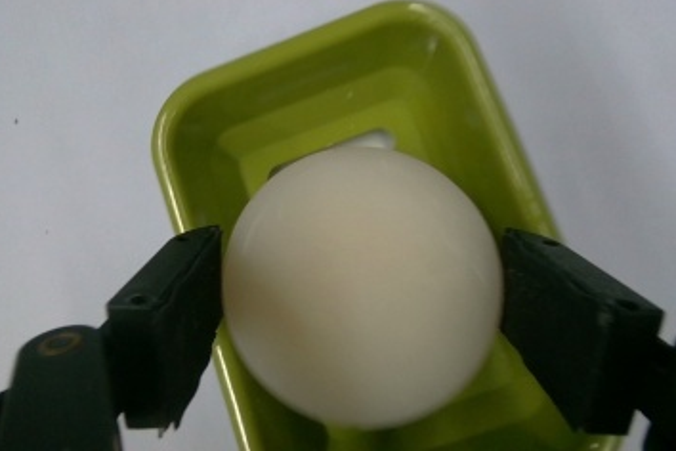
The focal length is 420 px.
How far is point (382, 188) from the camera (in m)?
0.073
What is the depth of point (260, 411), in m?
0.105
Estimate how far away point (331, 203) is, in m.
0.074
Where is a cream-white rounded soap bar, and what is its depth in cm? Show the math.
Location: (361, 270)
Edges: (224, 287), (501, 287)
Span in pixels = 501 − 224 = 277 px
Actual span ≈ 5.1 cm
Depth = focal length × actual span ÷ span in pixels = 420 × 5.1 ÷ 277 = 7.7 cm
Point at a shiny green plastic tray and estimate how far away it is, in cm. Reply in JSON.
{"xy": [382, 73], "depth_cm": 12.6}
